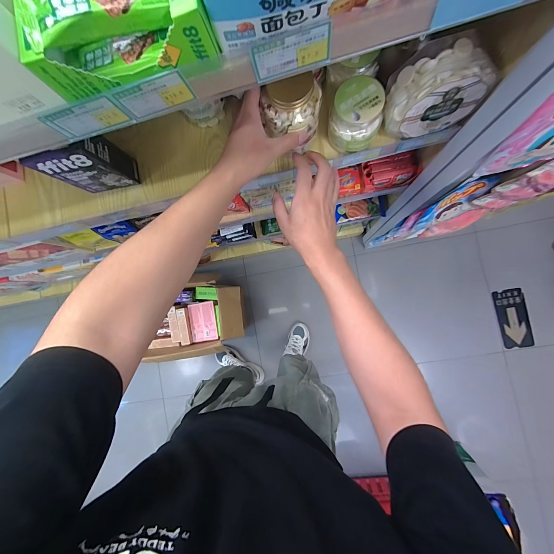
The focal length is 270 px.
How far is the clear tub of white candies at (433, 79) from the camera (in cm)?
38.6
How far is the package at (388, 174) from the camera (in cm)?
66.7
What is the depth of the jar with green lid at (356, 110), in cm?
43.0
